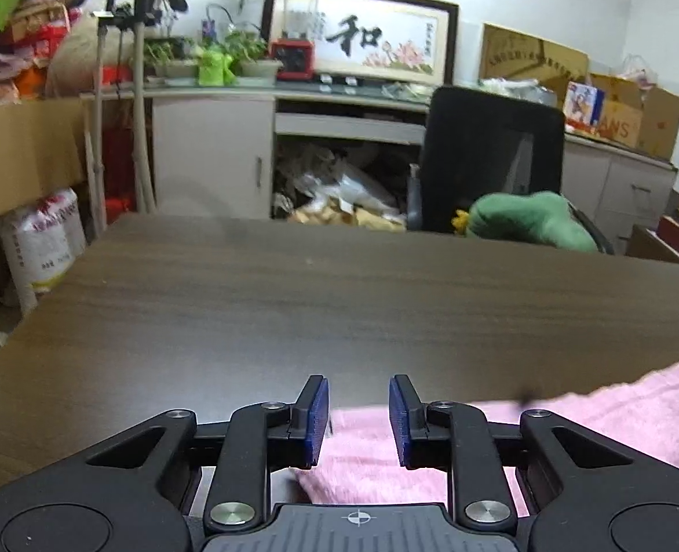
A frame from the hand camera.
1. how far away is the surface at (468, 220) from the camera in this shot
119.8 cm.
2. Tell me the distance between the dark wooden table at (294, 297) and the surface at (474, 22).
186.2 cm.
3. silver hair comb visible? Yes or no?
No.
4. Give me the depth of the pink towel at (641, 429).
21.2 cm.
